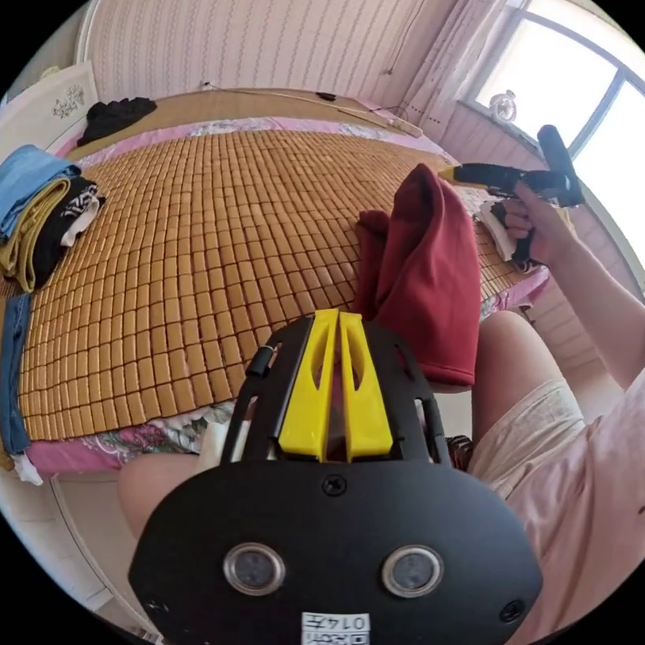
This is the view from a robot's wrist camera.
Estimate depth: the surface at (294, 191). Answer in a sentence.
=> The distance from the camera to the surface at (294, 191) is 0.473 metres.
What's the length of the vector from the surface at (146, 281) to the surface at (382, 151)? Answer in a sentence.
=> From the surface at (146, 281) to the surface at (382, 151) it is 0.928 metres.
Where along the depth axis is the surface at (146, 281), counting from the camera? Answer in a sentence.
=> The surface at (146, 281) has a depth from the camera of 0.294 metres.
Which is the far one, the surface at (155, 393) or the surface at (382, 151)? Answer in a sentence.
=> Comparing how far the surface at (155, 393) and the surface at (382, 151) are from the camera, the farther is the surface at (382, 151).
